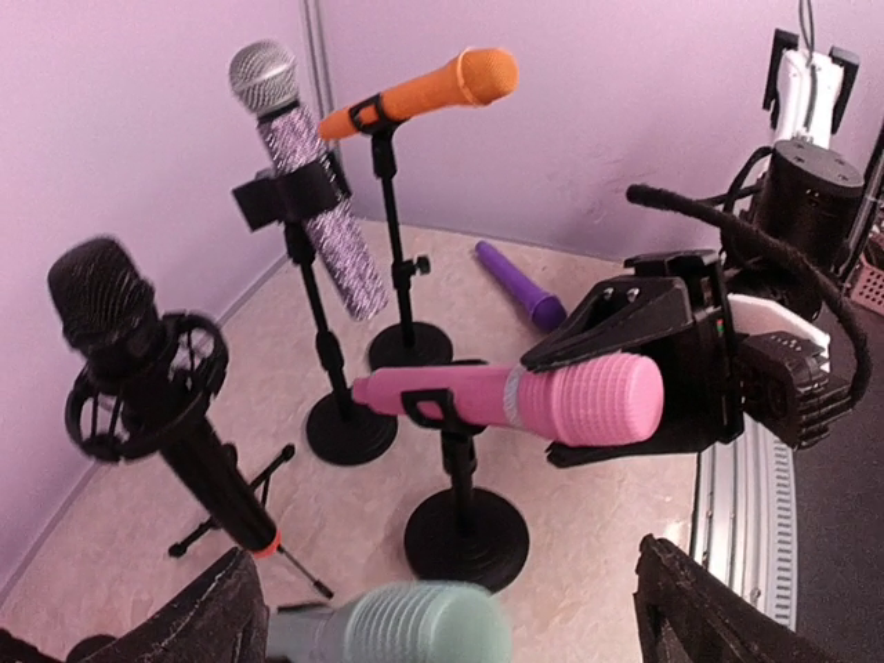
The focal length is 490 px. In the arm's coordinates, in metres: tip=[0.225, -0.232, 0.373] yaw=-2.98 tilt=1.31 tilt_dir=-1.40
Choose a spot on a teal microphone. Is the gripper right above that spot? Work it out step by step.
Teal microphone: pixel (406, 622)
Spot straight below the gripper: (457, 626)
Offset right in the image ~ -0.014 m
Offset up in the image ~ 0.002 m
Image right, in the arm's axes = (cos(yaw), sin(yaw)) = (cos(-2.98), sin(-2.98)) = (-0.987, -0.161)
Image up, in the arm's axes = (-sin(yaw), cos(yaw)) = (0.161, -0.987)
Move = offset right * image right + offset up * image up = -0.014 * (-0.987, -0.161) + 0.002 * (0.161, -0.987) = (0.014, 0.000) m
New position = tip + move = (0.225, -0.232) + (0.014, 0.000) = (0.239, -0.232) m
Length of the move = sqrt(0.014**2 + 0.000**2) = 0.014 m
Lined up (within 0.02 m)? 0.014 < 0.02, so yes
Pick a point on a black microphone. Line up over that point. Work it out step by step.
Black microphone: pixel (145, 362)
Spot straight below the gripper: (457, 626)
Offset right in the image ~ -0.136 m
Offset up in the image ~ 0.100 m
Image right, in the arm's axes = (cos(yaw), sin(yaw)) = (cos(-2.98), sin(-2.98)) = (-0.987, -0.161)
Image up, in the arm's axes = (-sin(yaw), cos(yaw)) = (0.161, -0.987)
Move = offset right * image right + offset up * image up = -0.136 * (-0.987, -0.161) + 0.100 * (0.161, -0.987) = (0.150, -0.077) m
New position = tip + move = (0.225, -0.232) + (0.150, -0.077) = (0.375, -0.309) m
Length of the move = sqrt(0.150**2 + (-0.077)**2) = 0.169 m
Lined up to begin with (within 0.02 m)? 0.169 >= 0.02, so no
